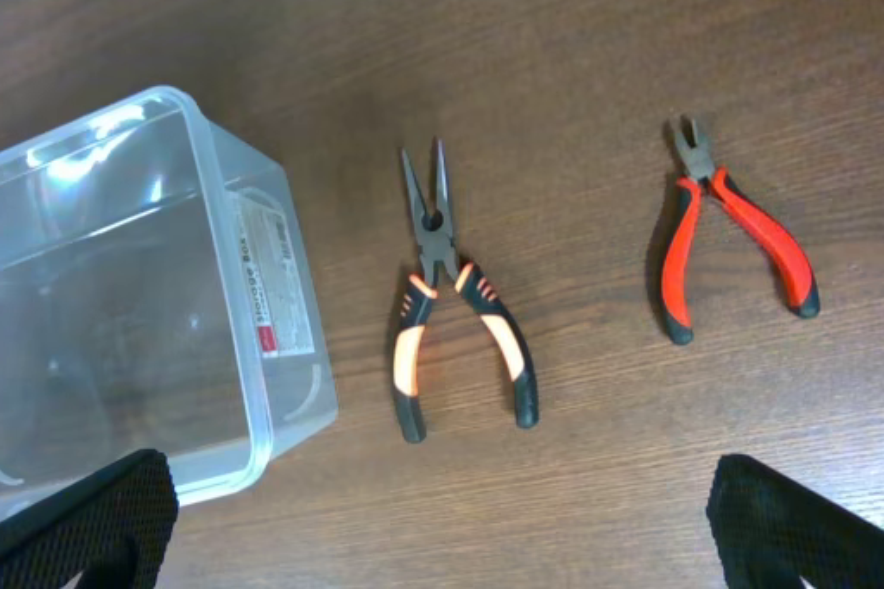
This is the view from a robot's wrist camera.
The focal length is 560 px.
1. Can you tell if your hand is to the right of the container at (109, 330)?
Yes.
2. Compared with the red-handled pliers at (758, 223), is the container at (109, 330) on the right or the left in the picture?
left
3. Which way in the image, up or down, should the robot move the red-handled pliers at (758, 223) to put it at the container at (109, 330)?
down
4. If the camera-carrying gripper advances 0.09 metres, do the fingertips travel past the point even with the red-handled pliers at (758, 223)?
No.
